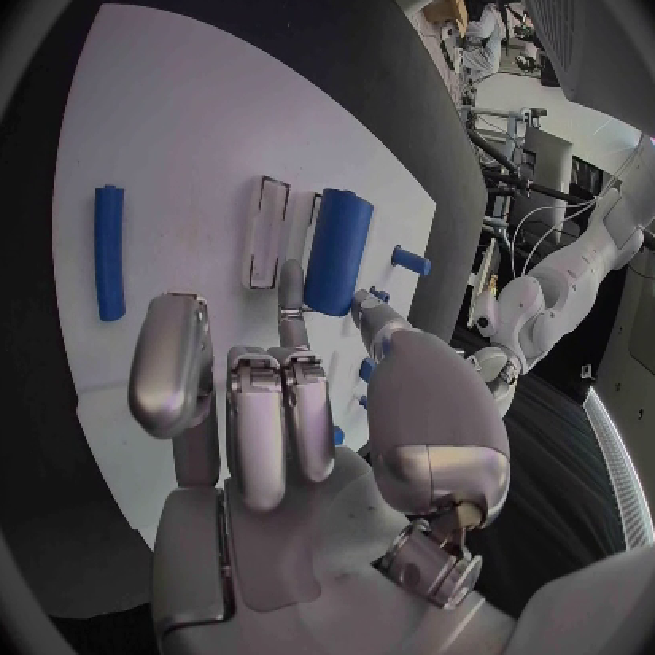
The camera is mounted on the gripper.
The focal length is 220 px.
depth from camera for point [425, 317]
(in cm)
~39.7 cm
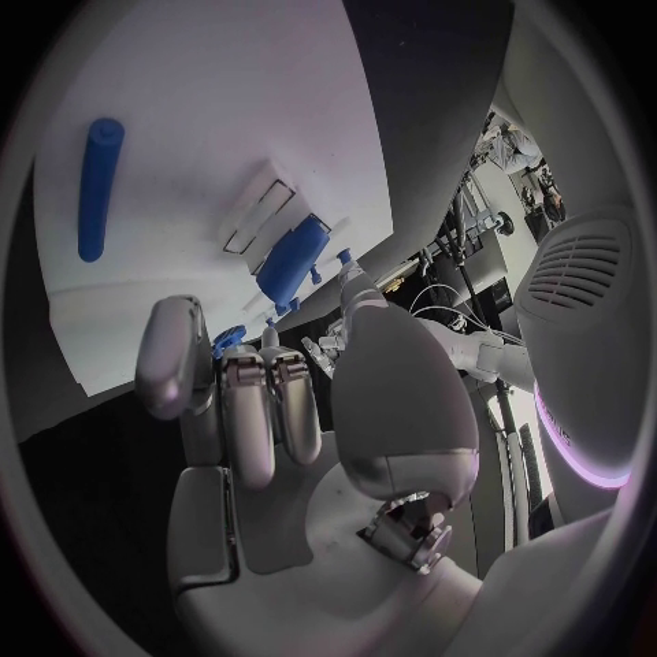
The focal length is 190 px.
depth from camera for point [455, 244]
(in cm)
~66.8 cm
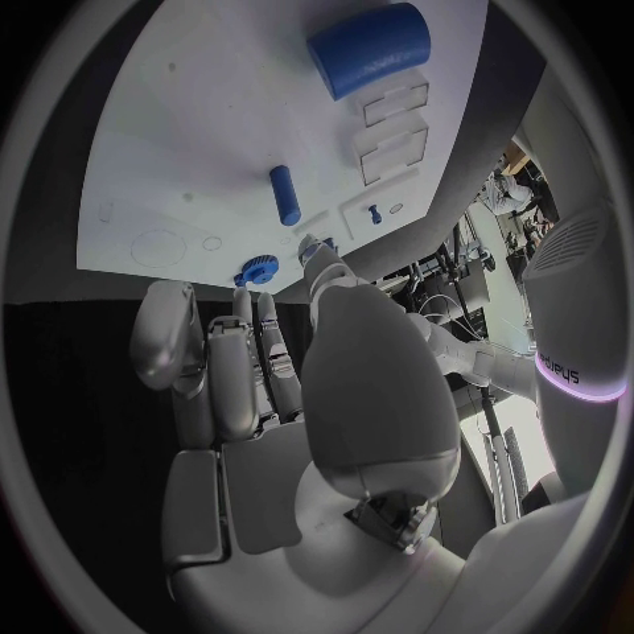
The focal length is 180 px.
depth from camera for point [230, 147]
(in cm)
~9.3 cm
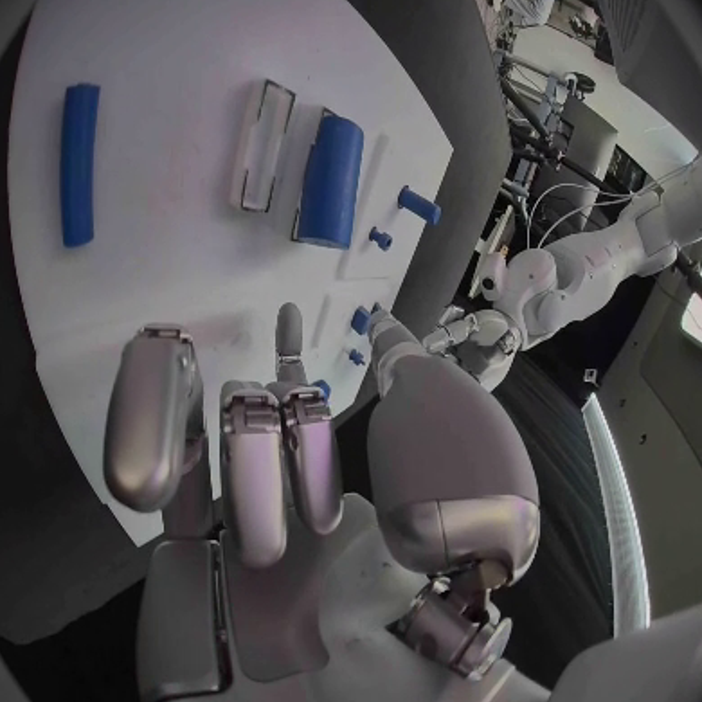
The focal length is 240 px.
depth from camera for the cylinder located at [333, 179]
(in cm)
~12.0 cm
